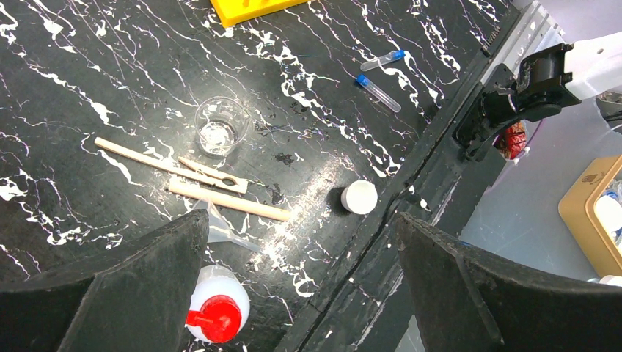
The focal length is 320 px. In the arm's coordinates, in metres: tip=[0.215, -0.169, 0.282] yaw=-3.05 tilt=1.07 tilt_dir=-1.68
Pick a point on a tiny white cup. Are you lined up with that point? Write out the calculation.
Tiny white cup: at (359, 196)
Going straight down, the gripper lands at: (230, 225)
Gap right in the image ≈ 0.162 m
Gap up in the image ≈ 0.039 m
Image right, in the arm's axes = (cos(yaw), sin(yaw)) = (cos(-3.05), sin(-3.05)) = (-0.996, -0.091)
Image up, in the arm's axes = (-sin(yaw), cos(yaw)) = (0.091, -0.996)
Move = gap right * image right + gap up * image up = 0.162 * (-0.996, -0.091) + 0.039 * (0.091, -0.996) = (-0.158, -0.054) m
Target = tip + move = (0.215, -0.169) + (-0.158, -0.054) = (0.057, -0.223) m
Length of the move = sqrt((-0.158)^2 + (-0.054)^2) = 0.167 m
Lined up (within 0.02 m)? 0.167 >= 0.02, so no
